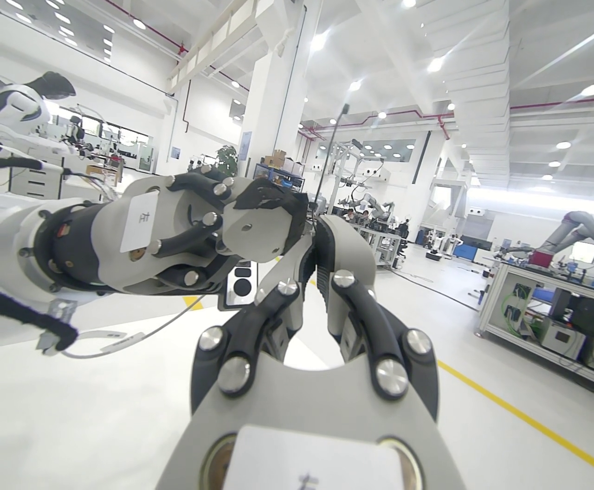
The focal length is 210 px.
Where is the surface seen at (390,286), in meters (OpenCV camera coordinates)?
(1.249, 0.954, 3.405)

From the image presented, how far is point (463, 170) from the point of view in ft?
22.326

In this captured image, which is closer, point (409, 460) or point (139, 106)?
point (409, 460)

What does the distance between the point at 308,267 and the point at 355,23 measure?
625.0cm

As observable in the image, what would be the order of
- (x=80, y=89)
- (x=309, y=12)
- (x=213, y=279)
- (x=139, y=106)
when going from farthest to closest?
(x=139, y=106) > (x=80, y=89) > (x=309, y=12) > (x=213, y=279)

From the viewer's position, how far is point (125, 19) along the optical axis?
5.521 metres

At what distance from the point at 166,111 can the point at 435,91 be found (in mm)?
8091

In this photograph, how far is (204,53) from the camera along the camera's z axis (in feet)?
18.746

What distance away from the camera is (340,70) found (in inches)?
218.36

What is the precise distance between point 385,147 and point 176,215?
8089 mm

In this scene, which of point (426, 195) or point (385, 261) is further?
point (426, 195)

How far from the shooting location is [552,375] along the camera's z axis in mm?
1995

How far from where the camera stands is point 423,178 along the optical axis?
6623 millimetres

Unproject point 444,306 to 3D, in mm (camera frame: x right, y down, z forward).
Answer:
(1991, 1183, 3159)

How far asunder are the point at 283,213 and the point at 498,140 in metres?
7.513

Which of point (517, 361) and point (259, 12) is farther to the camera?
point (259, 12)

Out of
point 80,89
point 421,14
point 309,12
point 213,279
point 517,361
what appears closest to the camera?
point 213,279

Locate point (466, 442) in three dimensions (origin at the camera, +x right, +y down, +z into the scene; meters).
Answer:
(0.815, 1.151, 1.109)

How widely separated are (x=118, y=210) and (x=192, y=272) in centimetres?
6.7

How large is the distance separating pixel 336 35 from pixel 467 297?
20.707 ft

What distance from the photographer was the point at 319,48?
5.069 meters

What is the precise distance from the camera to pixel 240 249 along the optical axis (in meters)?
0.121

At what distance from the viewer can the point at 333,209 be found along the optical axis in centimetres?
475.2
